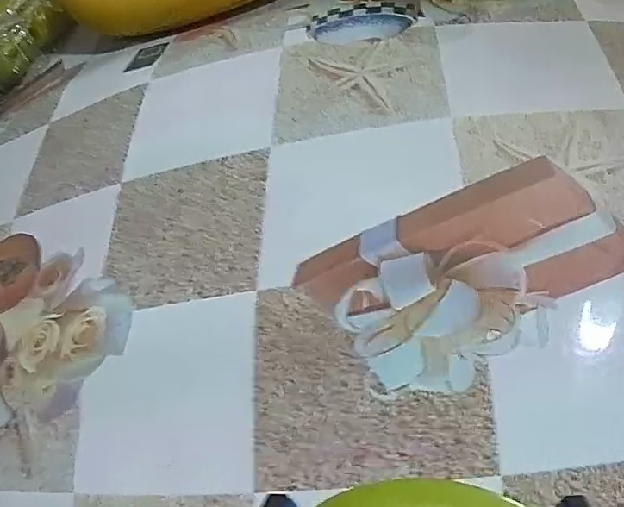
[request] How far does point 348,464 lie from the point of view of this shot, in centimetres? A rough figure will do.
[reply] That's 13 centimetres.
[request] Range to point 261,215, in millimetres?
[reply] Maybe 183 millimetres.
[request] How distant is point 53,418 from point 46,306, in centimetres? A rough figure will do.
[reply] The distance is about 5 centimetres.
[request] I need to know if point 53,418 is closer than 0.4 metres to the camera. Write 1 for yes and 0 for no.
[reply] 1
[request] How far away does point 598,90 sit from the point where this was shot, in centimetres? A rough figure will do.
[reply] Point 598,90 sits about 18 centimetres away.
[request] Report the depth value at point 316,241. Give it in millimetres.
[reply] 171 millimetres from the camera.
